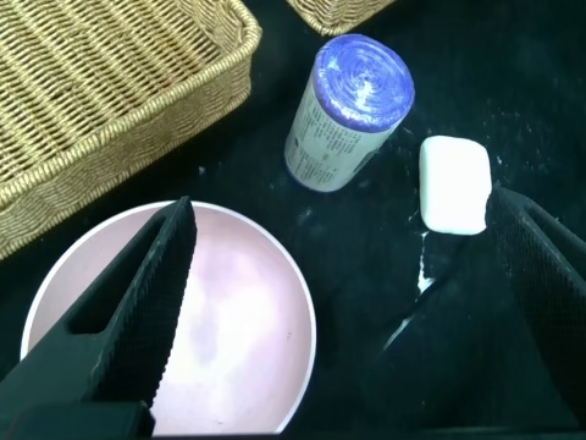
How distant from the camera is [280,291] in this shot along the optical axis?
26.0cm

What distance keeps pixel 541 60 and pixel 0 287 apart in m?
0.541

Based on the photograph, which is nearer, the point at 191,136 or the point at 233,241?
the point at 233,241

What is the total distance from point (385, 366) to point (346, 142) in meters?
0.172

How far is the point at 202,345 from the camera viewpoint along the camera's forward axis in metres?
0.277

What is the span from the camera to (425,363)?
304 millimetres

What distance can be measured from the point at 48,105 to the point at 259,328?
0.229m

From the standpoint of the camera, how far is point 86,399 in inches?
2.46

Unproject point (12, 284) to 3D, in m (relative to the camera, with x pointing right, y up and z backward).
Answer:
(-0.188, -0.043, -0.270)

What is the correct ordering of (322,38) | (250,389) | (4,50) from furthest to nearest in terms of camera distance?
1. (322,38)
2. (4,50)
3. (250,389)

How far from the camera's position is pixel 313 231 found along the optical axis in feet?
1.043

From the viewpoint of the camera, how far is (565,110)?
1.336 ft

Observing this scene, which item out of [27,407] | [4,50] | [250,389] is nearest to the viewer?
[27,407]

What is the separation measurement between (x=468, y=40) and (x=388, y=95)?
0.817ft

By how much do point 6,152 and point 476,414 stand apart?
0.400 m

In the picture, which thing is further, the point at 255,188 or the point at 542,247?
the point at 255,188

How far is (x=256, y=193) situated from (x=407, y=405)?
0.651 ft

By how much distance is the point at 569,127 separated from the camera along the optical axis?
40.1 centimetres

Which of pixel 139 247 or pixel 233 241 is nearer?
pixel 139 247

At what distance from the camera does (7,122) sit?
292mm

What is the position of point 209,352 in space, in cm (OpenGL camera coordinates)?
(-5.8, -9.2, -27.6)

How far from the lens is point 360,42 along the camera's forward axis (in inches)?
9.39

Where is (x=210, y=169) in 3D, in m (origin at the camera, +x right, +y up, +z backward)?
(-0.065, 0.041, -0.318)
